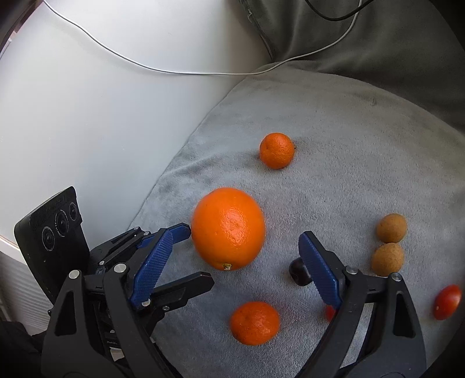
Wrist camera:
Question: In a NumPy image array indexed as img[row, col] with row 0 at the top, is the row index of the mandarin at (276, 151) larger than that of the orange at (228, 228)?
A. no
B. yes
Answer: A

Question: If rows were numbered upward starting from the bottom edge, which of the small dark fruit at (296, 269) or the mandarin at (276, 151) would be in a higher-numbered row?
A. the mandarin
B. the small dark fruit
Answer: A

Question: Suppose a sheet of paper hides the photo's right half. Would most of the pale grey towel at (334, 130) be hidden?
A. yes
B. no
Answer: A

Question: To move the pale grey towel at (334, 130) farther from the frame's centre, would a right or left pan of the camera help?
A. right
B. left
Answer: B

